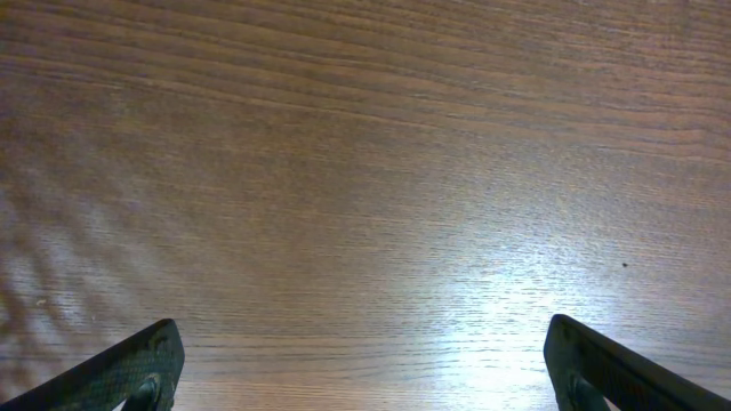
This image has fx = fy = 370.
Compute the norm of the vector from the surface at (637,323) to the surface at (390,55).
Answer:
I get 24.5 centimeters.
What's the as-the-crow-flies distance from the surface at (573,62) to the surface at (344,333)?
Answer:
Estimated: 19.9 centimeters.
Can you tell how far the surface at (573,62) is from the camera?
Answer:
Roughly 18.6 centimeters.
What's the depth of the surface at (695,329) in this frame?
Answer:
About 26.0 centimeters.
